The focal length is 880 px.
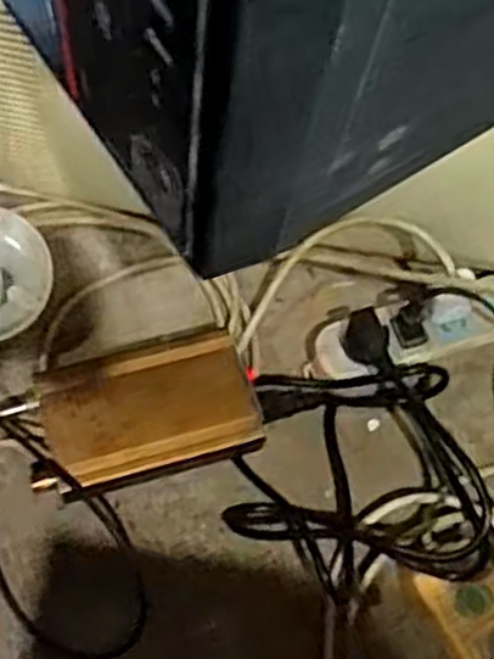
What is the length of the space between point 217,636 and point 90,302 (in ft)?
0.870

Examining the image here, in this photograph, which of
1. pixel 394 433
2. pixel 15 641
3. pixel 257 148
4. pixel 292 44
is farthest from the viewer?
pixel 394 433

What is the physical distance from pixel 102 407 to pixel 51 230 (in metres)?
0.184

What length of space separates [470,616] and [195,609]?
18.3cm

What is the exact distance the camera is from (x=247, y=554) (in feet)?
2.013

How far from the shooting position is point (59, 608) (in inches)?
23.29

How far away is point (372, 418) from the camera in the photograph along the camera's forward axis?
2.137 feet

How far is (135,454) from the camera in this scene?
1.904ft

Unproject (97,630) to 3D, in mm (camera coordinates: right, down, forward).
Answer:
(-103, 207, 589)

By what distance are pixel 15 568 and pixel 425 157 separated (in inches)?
16.23

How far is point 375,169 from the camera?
1.076 ft

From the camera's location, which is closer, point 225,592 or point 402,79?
point 402,79

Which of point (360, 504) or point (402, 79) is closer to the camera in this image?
point (402, 79)

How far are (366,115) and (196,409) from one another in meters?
0.343

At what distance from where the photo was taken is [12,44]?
52.7 centimetres

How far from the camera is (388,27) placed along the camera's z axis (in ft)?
0.780

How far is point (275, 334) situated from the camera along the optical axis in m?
0.683

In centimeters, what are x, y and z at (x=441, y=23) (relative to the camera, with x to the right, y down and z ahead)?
(5.4, -8.6, 25.7)

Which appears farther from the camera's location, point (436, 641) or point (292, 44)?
point (436, 641)

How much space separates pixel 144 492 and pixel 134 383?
8.4 cm

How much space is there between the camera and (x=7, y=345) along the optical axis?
64.8 cm

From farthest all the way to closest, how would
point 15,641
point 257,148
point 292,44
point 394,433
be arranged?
point 394,433 > point 15,641 > point 257,148 > point 292,44

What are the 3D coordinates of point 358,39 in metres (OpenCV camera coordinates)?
(0.028, -0.074, 0.232)
